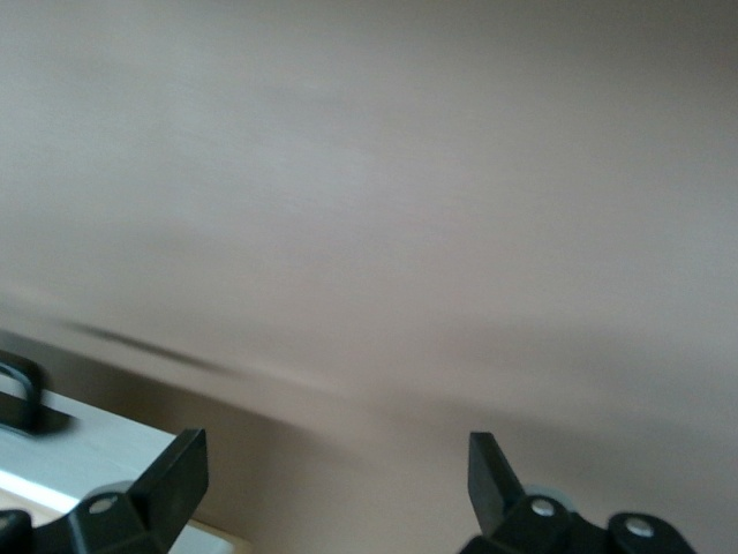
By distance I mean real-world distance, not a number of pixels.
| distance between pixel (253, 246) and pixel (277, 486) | 211 mm |
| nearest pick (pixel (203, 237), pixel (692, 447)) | Pixel (692, 447) |
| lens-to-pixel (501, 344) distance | 342 mm |
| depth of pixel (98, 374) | 421 mm |
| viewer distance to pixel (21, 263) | 432 mm |
